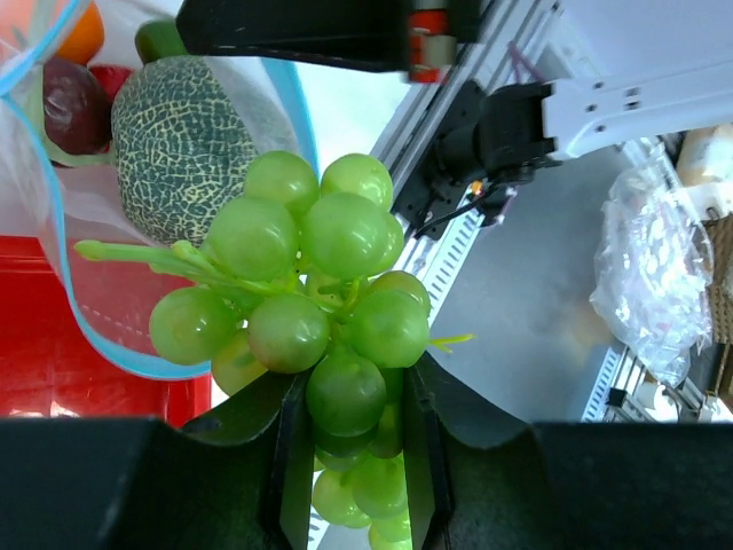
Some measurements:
The 3D distance between point column 447, row 301 and point column 116, row 406 comes to 14.0 inches.
Judging by eye, point column 455, row 417 is 2.9 inches from the camera.
The distance between the camera and point column 426, row 89 comes out to 20.3 inches.
